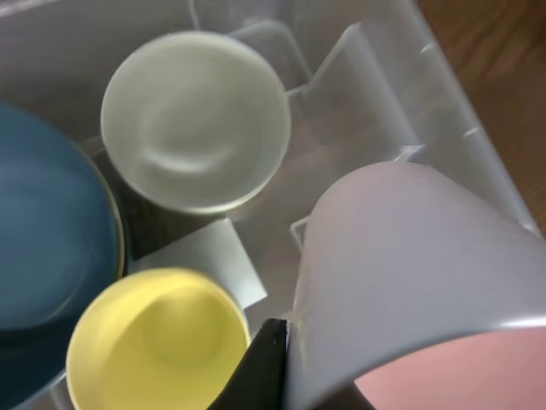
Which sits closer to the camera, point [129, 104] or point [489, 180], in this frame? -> Point [489, 180]
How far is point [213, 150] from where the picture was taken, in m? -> Approximately 0.290 meters
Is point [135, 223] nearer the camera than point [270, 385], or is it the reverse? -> Point [270, 385]
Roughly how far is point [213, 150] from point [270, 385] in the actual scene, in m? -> Approximately 0.244 meters
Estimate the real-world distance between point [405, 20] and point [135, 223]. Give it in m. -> Approximately 0.230 meters
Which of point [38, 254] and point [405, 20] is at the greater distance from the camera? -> Point [38, 254]
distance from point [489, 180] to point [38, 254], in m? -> Approximately 0.281 meters
